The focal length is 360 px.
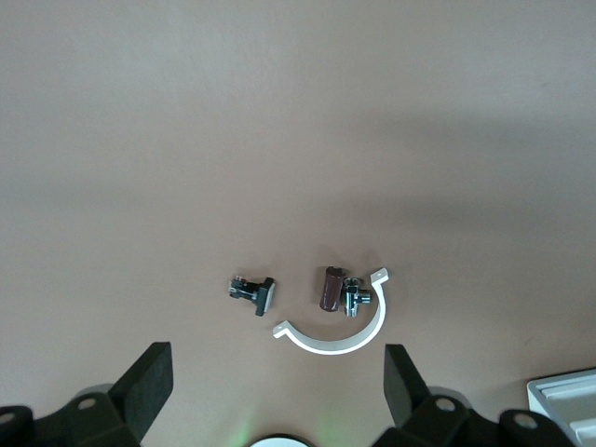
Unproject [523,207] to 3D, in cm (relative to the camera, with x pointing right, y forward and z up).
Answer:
(30.5, 49.0, 2.8)

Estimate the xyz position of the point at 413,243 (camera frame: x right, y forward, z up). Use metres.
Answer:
(0.160, 0.515, -0.023)

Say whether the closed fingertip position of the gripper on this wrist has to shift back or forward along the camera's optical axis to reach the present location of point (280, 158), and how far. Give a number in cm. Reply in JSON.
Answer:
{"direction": "forward", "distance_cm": 31.4}

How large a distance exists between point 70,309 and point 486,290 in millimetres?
651

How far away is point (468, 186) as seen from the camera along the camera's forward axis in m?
0.483

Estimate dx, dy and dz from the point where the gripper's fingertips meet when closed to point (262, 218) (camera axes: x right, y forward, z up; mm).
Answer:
(-44, 345, 75)

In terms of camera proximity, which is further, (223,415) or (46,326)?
(223,415)

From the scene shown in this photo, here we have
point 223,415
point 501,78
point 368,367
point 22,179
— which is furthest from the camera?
point 223,415

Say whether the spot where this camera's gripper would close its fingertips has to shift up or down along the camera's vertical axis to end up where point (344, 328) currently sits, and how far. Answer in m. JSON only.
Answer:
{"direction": "down", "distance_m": 0.097}

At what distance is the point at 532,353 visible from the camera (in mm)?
576

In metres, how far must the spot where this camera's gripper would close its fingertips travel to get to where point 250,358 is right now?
0.466

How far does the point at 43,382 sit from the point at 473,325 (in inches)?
29.05

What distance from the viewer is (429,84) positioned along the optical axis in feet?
1.439

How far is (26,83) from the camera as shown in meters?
0.454

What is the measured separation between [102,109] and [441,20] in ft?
1.411

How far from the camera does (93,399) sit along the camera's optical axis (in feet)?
0.355

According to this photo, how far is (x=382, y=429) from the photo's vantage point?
0.646 m

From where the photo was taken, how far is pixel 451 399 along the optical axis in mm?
108

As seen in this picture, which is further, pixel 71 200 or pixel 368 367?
pixel 368 367

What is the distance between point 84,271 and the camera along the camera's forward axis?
549mm

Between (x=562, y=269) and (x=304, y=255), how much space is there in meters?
0.376

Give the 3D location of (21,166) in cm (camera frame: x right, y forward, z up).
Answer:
(-38.4, 49.2, 8.4)

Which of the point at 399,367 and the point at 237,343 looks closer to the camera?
the point at 399,367

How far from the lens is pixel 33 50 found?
1.443ft

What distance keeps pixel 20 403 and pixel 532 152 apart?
0.928 m

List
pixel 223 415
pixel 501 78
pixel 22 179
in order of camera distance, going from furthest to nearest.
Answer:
pixel 223 415 → pixel 22 179 → pixel 501 78

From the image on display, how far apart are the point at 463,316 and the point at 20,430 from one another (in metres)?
0.569
